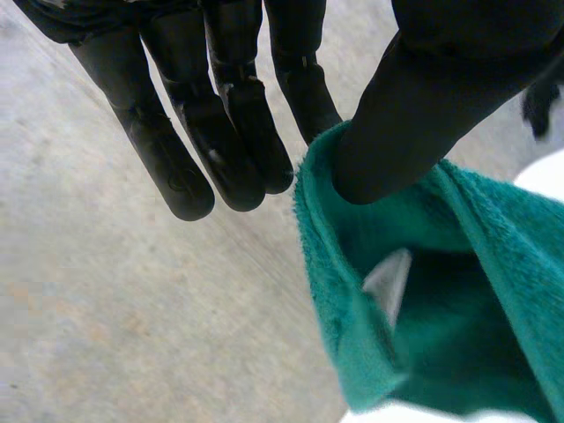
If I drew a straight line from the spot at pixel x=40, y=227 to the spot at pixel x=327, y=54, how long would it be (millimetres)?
742
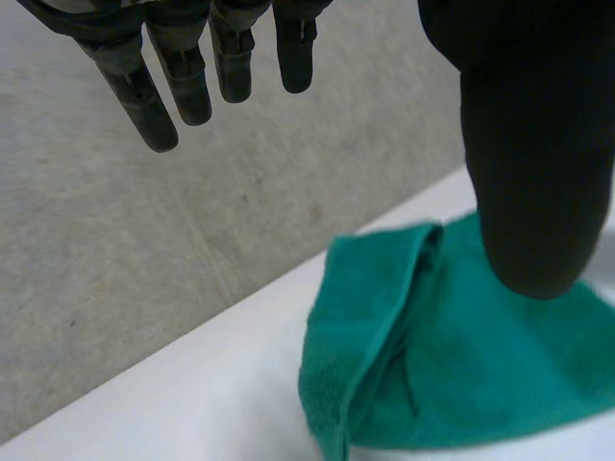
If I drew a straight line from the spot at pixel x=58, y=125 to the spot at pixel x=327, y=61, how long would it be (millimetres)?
456
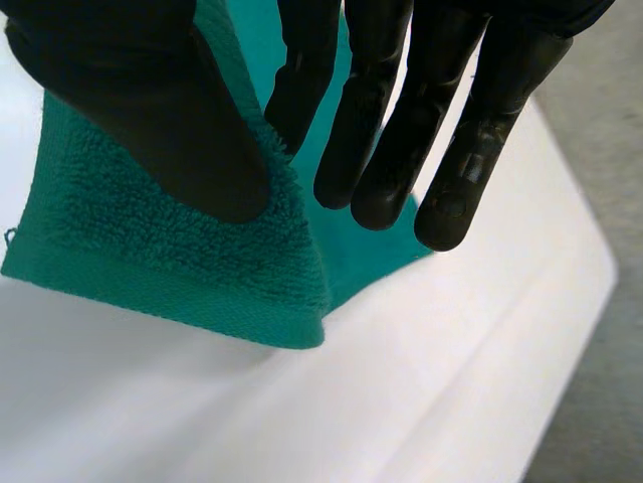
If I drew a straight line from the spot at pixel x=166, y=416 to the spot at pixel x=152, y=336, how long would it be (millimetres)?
45
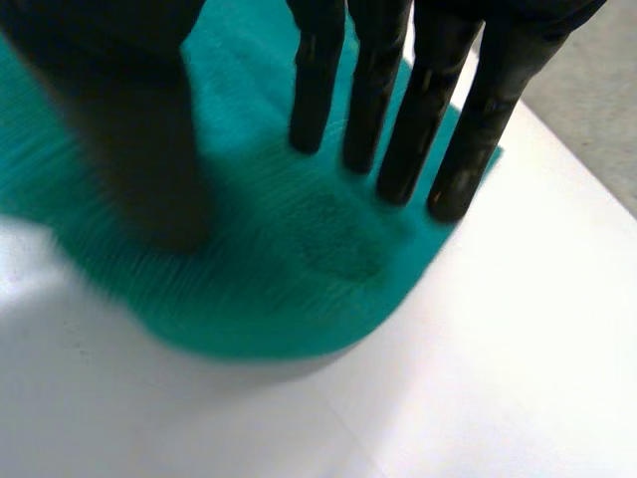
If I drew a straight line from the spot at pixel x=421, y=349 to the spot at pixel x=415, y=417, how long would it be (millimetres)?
32
